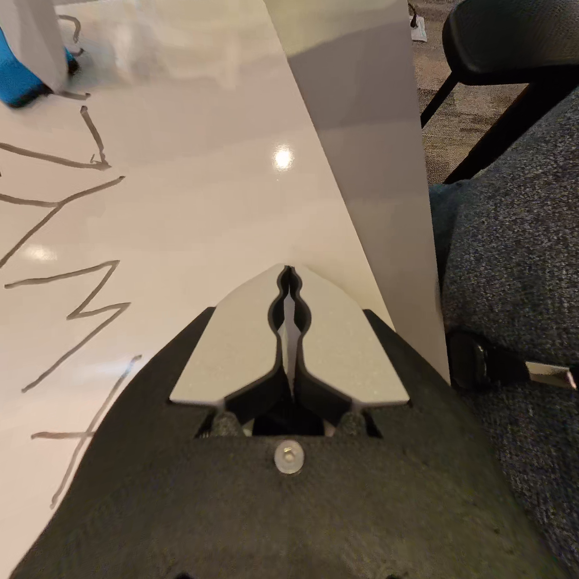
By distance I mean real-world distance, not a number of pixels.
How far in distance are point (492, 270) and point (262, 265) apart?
4.76 inches

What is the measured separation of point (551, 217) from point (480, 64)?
16.9 cm

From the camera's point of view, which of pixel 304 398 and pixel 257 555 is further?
pixel 304 398

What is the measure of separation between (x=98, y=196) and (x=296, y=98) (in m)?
0.143

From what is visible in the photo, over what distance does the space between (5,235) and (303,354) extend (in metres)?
0.179

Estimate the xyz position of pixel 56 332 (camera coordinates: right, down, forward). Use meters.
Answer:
(-0.123, 0.023, 0.128)

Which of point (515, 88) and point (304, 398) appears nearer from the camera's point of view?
point (304, 398)

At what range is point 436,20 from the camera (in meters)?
1.242

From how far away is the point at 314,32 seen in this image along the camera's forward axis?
0.180m

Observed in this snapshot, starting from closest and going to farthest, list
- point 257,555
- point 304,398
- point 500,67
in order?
point 257,555 → point 304,398 → point 500,67

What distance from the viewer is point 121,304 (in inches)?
5.27

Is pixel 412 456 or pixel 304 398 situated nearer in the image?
pixel 412 456

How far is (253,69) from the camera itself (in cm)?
16.9

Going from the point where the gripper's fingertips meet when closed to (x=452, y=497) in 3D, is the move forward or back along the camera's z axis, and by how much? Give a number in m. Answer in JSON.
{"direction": "back", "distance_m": 0.099}

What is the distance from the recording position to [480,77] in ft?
0.630

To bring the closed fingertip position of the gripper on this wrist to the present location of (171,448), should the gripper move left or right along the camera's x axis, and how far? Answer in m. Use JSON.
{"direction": "left", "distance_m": 0.027}

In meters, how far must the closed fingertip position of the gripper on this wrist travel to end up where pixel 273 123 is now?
0.104

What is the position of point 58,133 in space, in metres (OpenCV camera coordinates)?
(-0.141, -0.095, 0.148)

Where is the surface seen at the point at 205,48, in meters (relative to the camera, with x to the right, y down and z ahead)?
(-0.058, -0.167, 0.168)

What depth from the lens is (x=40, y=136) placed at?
0.146 m

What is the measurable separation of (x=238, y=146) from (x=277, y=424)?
0.556ft

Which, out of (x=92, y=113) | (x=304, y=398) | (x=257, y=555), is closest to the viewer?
(x=257, y=555)

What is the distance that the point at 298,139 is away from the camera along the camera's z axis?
0.535 feet

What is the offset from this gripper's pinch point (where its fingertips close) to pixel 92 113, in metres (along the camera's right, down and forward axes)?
(-0.124, -0.100, 0.009)

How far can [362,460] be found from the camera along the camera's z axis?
0.159ft

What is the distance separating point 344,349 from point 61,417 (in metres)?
0.146

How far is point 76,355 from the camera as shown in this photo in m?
0.127
